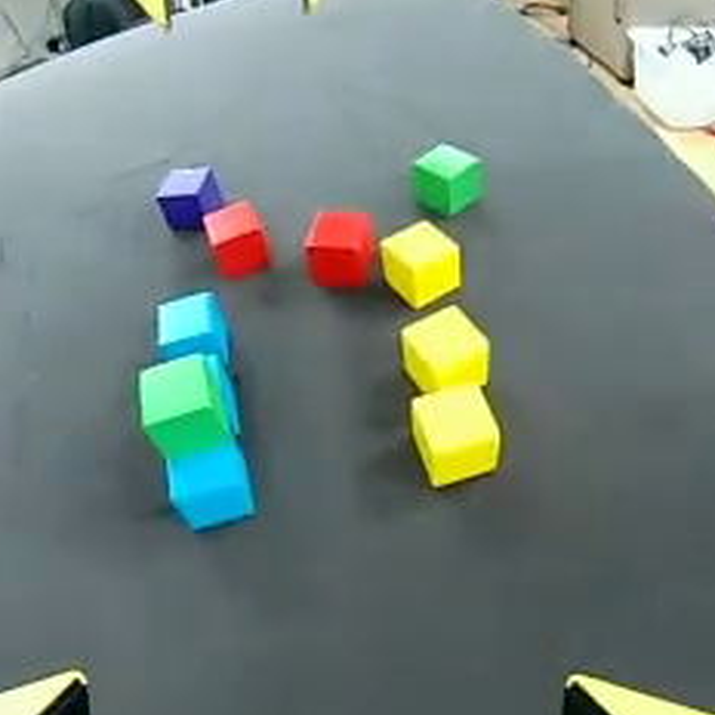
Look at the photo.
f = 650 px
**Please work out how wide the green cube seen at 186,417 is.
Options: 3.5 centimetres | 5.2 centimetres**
3.5 centimetres

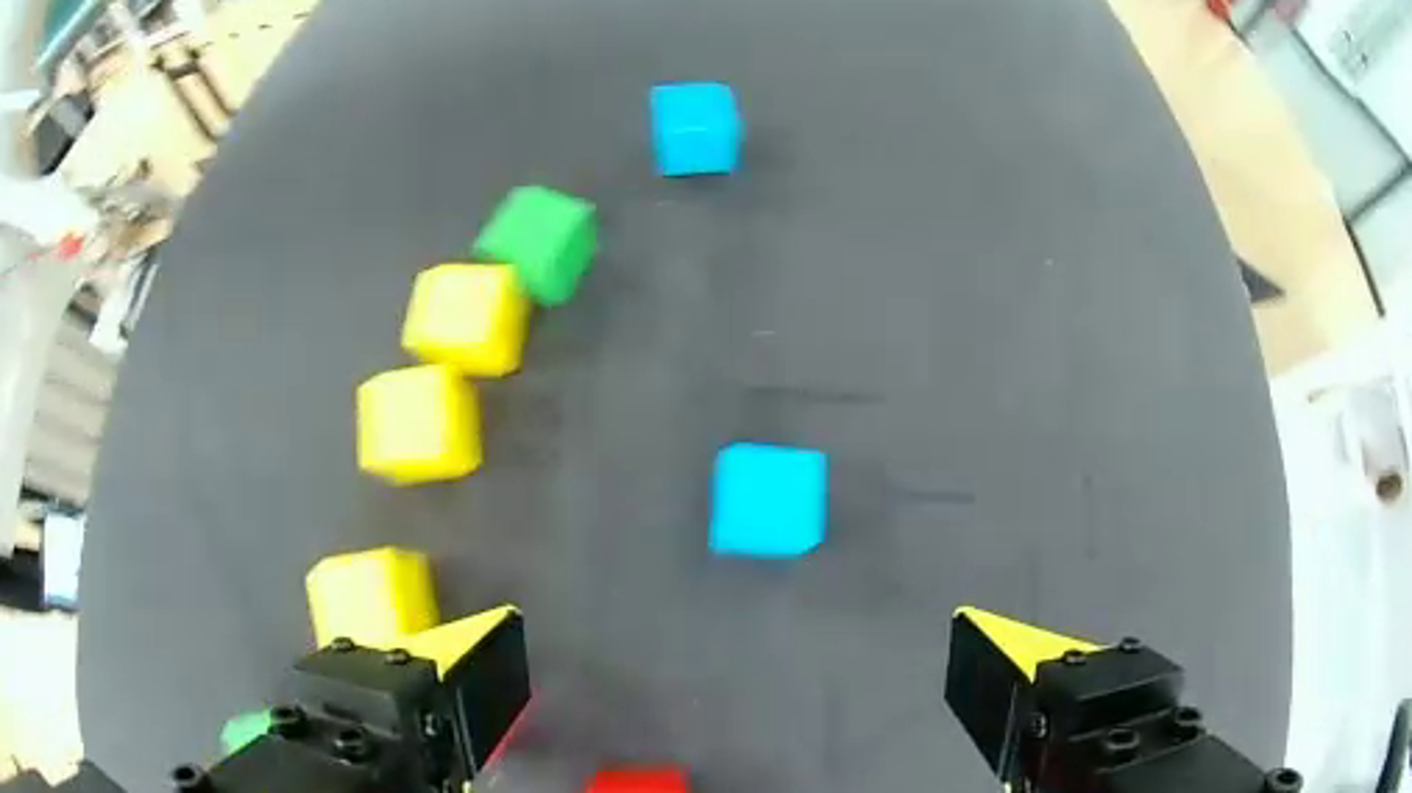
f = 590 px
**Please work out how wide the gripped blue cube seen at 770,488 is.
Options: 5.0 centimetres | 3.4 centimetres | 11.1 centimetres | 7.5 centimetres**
3.4 centimetres

